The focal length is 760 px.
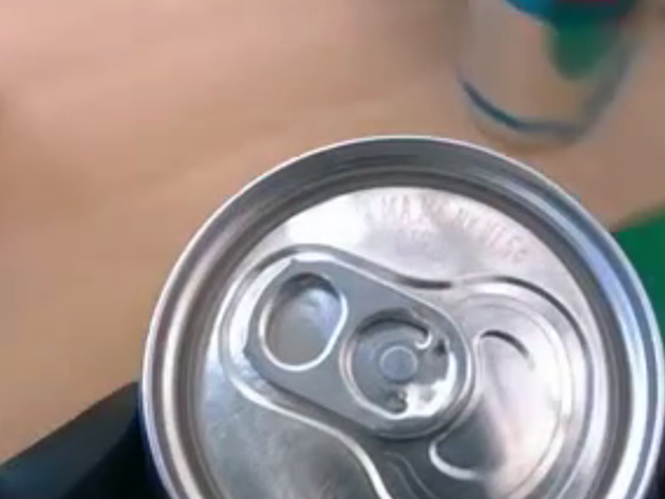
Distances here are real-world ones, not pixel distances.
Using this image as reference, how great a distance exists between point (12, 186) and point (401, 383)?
0.216 metres

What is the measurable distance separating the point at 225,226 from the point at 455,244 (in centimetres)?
2.8

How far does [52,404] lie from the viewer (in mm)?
234

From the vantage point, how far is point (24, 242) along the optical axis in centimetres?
25.4

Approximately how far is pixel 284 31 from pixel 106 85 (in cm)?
6.5

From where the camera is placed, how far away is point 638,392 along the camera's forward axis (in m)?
0.083

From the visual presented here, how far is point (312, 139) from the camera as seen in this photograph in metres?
0.251

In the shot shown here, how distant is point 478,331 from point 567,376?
0.036 ft

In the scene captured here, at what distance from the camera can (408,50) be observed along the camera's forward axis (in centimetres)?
26.2

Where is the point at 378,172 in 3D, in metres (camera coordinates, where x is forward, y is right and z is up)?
(0.096, 0.006, 0.010)

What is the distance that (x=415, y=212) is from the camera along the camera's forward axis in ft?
0.308

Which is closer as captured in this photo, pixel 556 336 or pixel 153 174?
pixel 556 336

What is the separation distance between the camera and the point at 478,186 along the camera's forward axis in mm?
95

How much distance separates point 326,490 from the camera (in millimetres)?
80

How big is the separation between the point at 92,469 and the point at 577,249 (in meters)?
0.060

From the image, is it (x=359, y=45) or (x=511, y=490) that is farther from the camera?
(x=359, y=45)

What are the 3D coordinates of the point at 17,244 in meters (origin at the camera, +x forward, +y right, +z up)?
(0.254, -0.106, 0.001)

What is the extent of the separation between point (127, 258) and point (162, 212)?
0.019 meters

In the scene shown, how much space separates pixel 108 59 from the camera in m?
0.270

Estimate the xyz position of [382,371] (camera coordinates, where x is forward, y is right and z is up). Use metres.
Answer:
(0.084, 0.006, -0.014)

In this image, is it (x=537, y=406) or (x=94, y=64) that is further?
(x=94, y=64)
